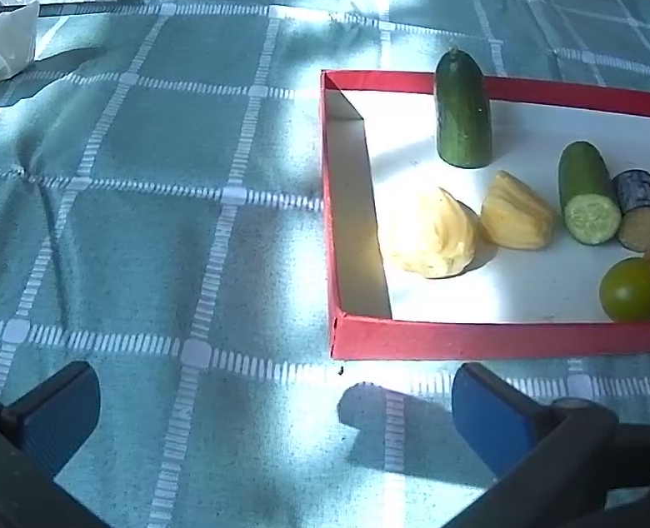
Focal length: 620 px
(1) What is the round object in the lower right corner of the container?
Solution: A round green fruit or vegetable
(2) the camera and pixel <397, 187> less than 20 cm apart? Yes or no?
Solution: No.
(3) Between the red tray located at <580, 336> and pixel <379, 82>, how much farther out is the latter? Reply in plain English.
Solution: It's 10.9 cm deeper.
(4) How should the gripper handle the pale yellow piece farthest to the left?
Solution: Grasp it gently around its sides
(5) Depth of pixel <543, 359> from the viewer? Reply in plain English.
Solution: The depth is 28.5 cm.
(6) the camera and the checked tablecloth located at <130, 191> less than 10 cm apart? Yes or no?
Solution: No.
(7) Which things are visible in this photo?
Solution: The photo shows a red-rimmed box holding cucumber pieces, two pale yellow pieces, a dark cylindrical piece and a round green item, along with a checked cloth, part of a white object and dark gripper fingers.
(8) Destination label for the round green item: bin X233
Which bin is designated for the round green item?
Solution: The round green item is designated for bin X233.
